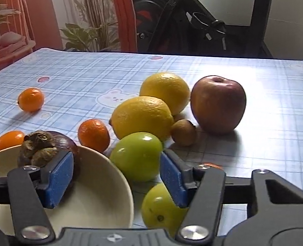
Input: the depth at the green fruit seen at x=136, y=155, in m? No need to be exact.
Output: 0.24 metres
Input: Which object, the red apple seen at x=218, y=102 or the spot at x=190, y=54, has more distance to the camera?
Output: the spot at x=190, y=54
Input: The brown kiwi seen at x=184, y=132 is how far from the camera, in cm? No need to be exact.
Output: 28 centimetres
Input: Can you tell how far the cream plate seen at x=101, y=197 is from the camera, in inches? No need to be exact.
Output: 9 inches
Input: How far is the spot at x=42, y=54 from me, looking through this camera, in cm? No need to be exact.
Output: 63 centimetres
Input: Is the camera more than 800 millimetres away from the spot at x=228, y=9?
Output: yep
